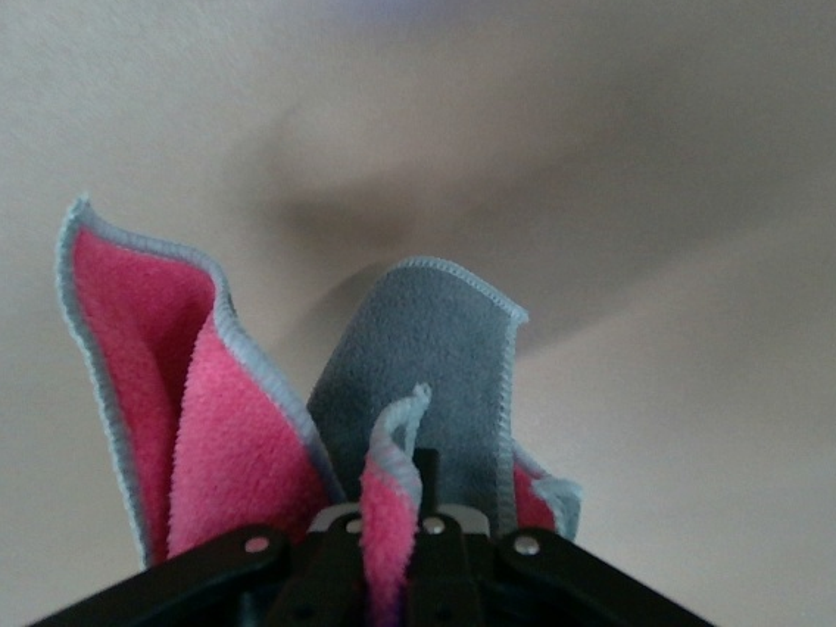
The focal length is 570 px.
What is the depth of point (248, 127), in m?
0.206
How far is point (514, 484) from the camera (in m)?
0.163
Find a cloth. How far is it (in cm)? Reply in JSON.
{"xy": [256, 406], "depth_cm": 13.2}
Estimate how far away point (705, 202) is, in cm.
24.2
